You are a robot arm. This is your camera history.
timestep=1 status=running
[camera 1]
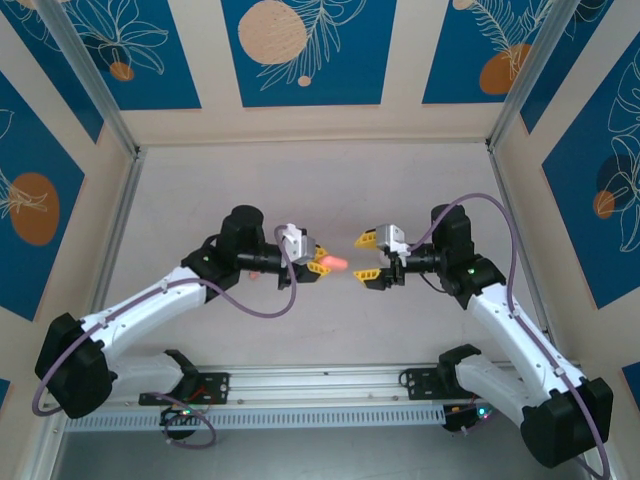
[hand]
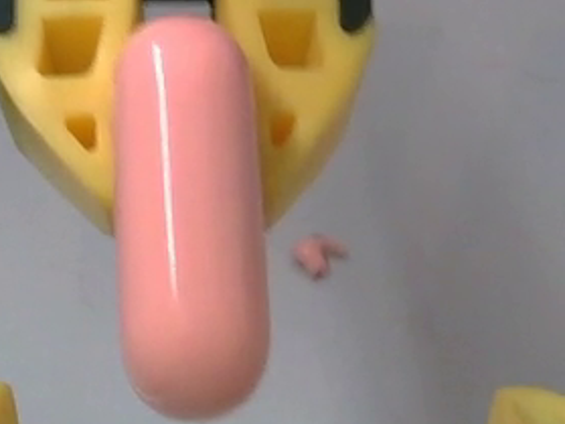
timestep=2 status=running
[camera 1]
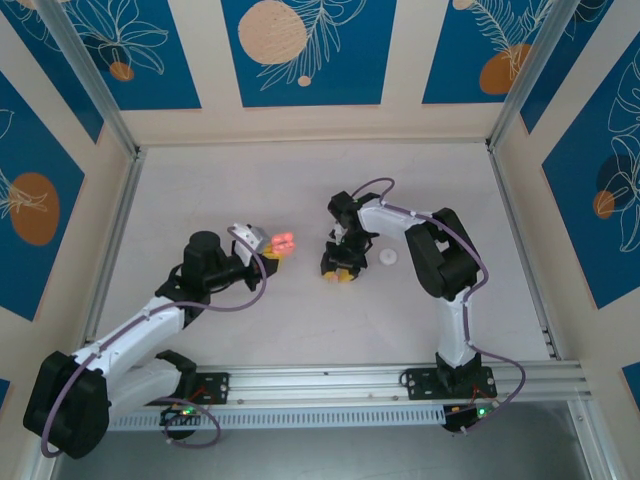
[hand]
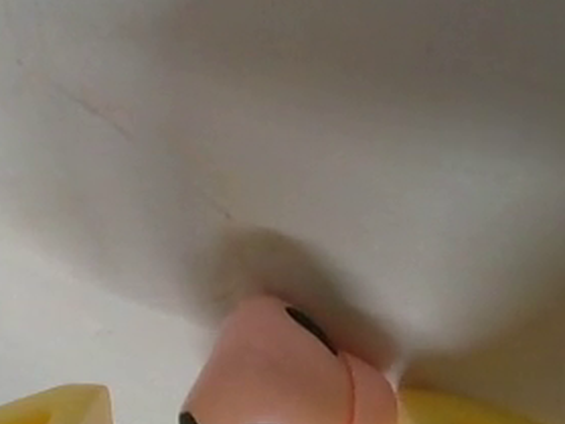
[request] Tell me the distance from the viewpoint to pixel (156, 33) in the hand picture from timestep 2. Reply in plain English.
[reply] Roughly 66 mm from the viewpoint.
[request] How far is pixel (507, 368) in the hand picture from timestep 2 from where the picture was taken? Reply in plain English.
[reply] Roughly 83 mm.
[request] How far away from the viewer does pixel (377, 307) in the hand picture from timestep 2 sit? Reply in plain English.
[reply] It's about 83 mm away.
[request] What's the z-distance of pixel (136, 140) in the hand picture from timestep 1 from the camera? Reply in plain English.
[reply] Roughly 106 mm from the viewpoint.
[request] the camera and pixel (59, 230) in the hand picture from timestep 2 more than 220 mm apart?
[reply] No
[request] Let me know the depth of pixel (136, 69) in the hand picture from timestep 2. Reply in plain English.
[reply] Approximately 70 mm.
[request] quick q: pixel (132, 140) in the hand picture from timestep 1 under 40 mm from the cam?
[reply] No
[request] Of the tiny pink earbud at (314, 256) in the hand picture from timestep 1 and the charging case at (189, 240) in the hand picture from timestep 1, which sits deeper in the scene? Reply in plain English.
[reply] The tiny pink earbud is further.
